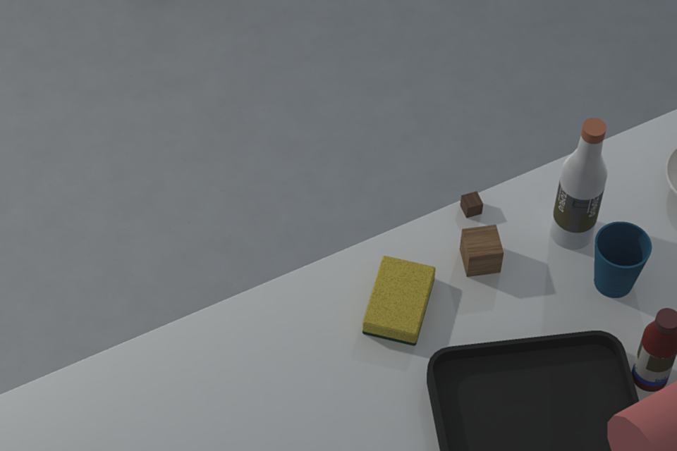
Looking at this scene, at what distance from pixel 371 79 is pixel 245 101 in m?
0.26

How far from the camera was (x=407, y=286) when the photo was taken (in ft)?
7.29

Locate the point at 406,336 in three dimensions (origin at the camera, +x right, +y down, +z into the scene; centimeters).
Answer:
(8.9, 14.5, 218.5)

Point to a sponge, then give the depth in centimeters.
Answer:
[398, 300], 220.8 centimeters

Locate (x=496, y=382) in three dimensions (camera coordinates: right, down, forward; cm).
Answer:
(20.4, 20.3, 216.7)

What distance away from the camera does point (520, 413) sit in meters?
2.14

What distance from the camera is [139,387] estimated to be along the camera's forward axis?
7.080ft

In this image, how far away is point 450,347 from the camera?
2.17 meters

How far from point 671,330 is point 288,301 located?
51.1 centimetres

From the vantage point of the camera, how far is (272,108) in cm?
330.3

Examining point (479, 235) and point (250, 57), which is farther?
point (250, 57)

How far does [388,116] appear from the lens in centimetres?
329.5

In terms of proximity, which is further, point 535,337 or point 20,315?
point 20,315

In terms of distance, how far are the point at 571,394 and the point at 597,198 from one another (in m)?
0.26

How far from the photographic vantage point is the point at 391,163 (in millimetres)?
3227

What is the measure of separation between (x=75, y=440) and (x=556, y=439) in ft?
1.99

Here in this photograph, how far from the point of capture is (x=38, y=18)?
11.264 ft

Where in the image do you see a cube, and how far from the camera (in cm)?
(471, 204), 230.7 cm

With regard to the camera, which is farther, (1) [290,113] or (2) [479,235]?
(1) [290,113]
